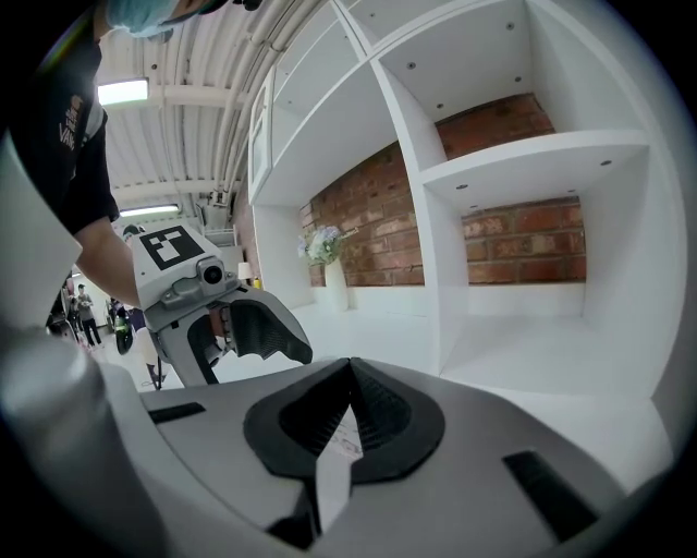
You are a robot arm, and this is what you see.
What's the camera's distance to pixel (x=225, y=336)? (Unit: mm) No need to be exact.
about 160 millimeters
Assess if pixel (x=402, y=311) is at a larger distance from the camera than pixel (x=472, y=368). Yes or no?
yes
Compute the depth of pixel (x=499, y=337) in camera coordinates. (Unit: mm) No need to be exact.
about 215 millimeters
Which is the far one, pixel (x=389, y=329) or pixel (x=337, y=206)?
pixel (x=337, y=206)
How far is pixel (x=430, y=276) from me, looking through this camera? (Unit: mm) No need to be exact.
about 172 millimeters
